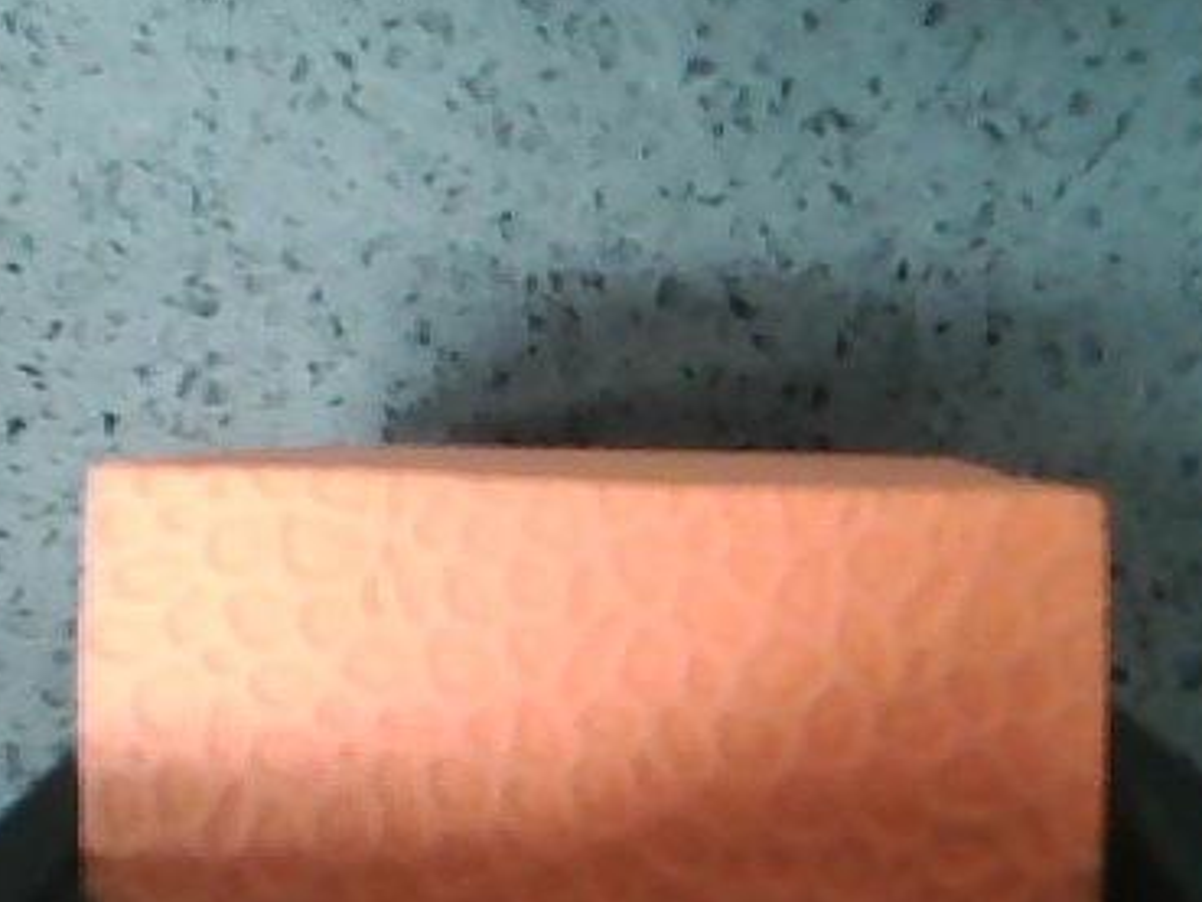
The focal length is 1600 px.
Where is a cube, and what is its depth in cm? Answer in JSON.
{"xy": [591, 802], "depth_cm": 8.8}
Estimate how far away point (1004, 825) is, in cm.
8.8
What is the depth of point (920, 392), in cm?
15.7
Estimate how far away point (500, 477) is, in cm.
9.0
